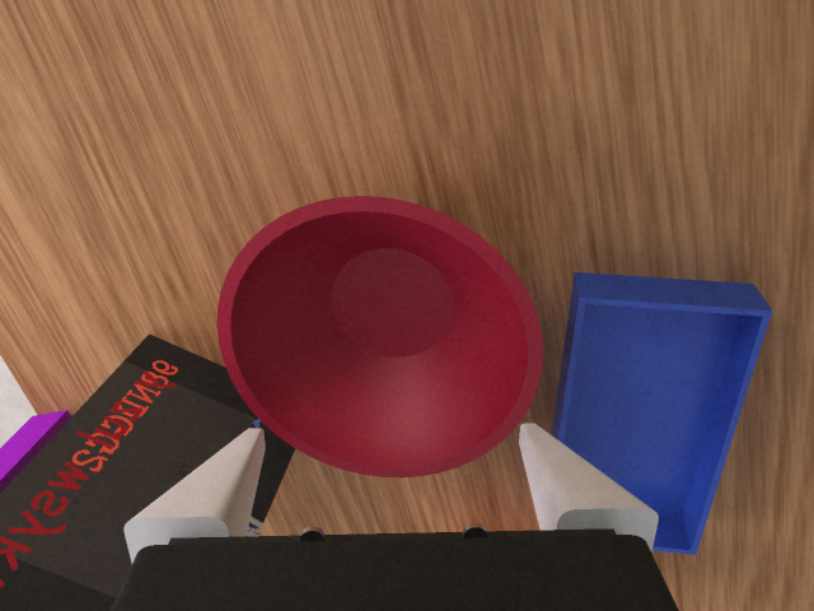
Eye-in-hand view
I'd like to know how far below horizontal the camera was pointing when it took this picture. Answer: Around 60 degrees
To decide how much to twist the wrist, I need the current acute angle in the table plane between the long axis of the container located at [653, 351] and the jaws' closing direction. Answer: Around 90 degrees
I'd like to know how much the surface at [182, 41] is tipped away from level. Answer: Around 0 degrees
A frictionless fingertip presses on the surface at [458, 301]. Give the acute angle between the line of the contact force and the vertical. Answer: Around 42 degrees
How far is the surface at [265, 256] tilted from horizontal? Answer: Around 62 degrees
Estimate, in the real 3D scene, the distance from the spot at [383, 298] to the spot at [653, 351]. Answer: Around 4 in
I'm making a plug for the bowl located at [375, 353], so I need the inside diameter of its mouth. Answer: Around 4 in
